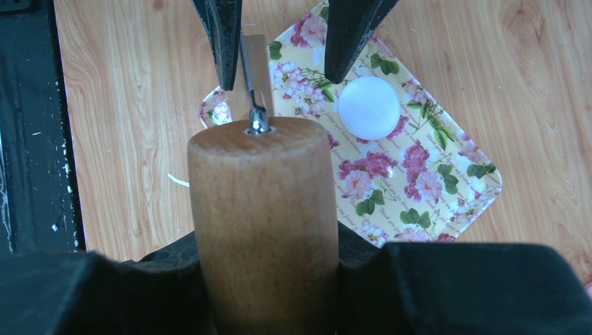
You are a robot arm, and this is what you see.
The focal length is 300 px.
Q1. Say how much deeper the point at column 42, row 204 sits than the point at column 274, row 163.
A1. About 25.2 centimeters

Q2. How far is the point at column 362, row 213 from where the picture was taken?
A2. About 33.4 centimeters

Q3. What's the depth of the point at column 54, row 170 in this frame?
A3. About 32.3 centimeters

